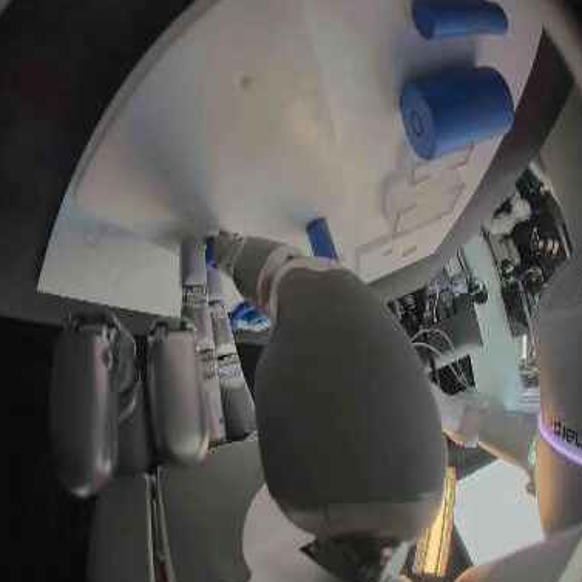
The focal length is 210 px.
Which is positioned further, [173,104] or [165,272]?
[165,272]

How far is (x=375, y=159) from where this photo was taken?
120 millimetres

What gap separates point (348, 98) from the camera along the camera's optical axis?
8.3cm

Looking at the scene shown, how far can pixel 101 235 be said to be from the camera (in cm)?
9.2

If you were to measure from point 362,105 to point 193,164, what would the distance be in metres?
0.084

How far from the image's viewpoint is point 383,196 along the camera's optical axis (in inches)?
6.22

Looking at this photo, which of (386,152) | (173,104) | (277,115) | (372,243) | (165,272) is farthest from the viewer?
(372,243)

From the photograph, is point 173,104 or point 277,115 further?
point 277,115

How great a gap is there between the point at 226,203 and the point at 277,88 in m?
0.056

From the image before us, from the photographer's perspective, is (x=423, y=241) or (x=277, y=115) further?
(x=423, y=241)

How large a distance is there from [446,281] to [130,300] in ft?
6.056

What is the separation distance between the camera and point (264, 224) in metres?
0.137

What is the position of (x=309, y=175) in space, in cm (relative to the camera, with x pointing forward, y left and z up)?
(11.4, -1.1, 5.3)

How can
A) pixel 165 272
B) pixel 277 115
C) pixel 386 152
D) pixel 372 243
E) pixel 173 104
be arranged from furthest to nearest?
1. pixel 372 243
2. pixel 165 272
3. pixel 386 152
4. pixel 277 115
5. pixel 173 104

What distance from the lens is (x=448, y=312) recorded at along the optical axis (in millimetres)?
1381

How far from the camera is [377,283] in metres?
0.413

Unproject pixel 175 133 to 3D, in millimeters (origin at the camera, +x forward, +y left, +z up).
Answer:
(66, 43, 51)

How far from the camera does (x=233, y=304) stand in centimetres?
26.0

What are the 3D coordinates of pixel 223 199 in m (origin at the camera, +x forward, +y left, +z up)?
(0.105, 0.036, 0.040)

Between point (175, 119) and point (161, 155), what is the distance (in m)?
0.015

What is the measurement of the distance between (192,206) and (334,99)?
0.082m

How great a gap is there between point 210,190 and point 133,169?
1.53 inches

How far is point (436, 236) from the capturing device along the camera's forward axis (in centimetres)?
27.5
